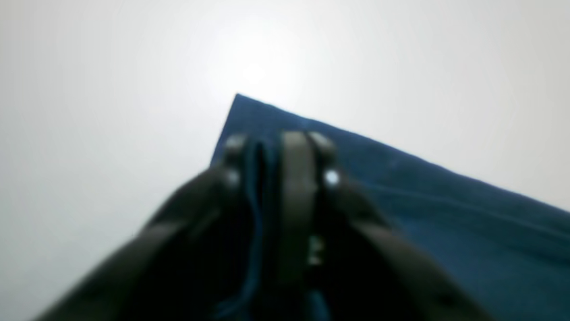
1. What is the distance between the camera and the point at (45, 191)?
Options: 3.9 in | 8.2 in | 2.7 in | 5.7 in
5.7 in
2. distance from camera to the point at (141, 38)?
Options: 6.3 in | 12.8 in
6.3 in
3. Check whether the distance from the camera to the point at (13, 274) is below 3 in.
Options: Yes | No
No
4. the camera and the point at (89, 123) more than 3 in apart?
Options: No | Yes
Yes
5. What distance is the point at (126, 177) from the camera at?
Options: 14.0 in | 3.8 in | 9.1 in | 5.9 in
5.9 in
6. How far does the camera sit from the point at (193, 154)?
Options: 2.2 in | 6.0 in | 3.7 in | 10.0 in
6.0 in
